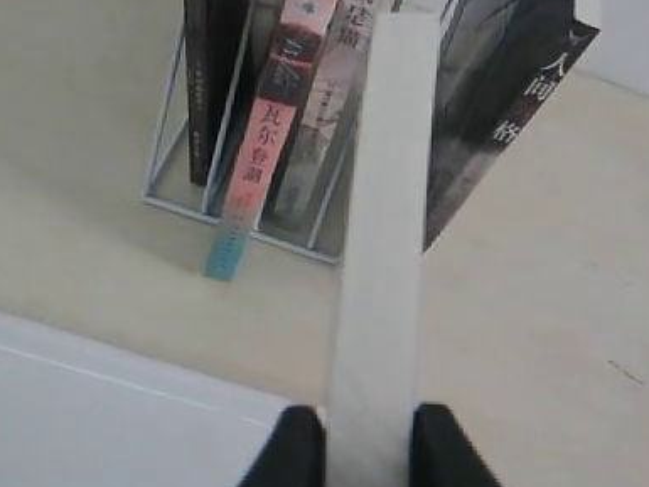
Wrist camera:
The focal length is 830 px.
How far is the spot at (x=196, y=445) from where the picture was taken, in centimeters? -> ~39.7 centimeters
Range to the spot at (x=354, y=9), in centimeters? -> ~34.2 centimeters
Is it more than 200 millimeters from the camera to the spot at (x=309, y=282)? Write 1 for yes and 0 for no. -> 1
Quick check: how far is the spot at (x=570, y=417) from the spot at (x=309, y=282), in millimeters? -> ~160 millimeters
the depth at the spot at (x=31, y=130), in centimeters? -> ~48.6 centimeters
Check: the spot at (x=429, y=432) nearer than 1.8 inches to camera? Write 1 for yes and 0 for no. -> 0
